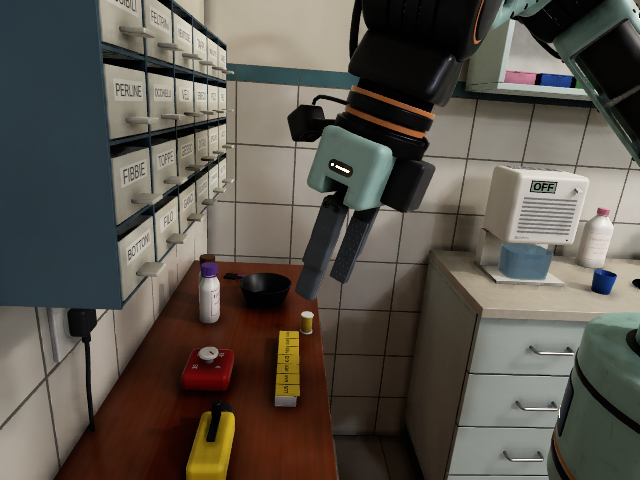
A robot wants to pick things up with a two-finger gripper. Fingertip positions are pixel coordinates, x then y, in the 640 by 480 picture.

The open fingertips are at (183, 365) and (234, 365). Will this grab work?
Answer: Yes

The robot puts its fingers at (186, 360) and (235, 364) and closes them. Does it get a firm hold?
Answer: Yes

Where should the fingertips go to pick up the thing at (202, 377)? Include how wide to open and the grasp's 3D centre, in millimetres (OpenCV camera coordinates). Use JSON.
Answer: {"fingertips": [[183, 366], [234, 367]], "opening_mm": 90, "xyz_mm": [-199, 227, 758]}

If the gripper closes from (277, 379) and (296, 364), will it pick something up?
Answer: No

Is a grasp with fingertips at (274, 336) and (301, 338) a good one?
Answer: No

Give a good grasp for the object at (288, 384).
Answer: [[271, 367], [303, 367]]

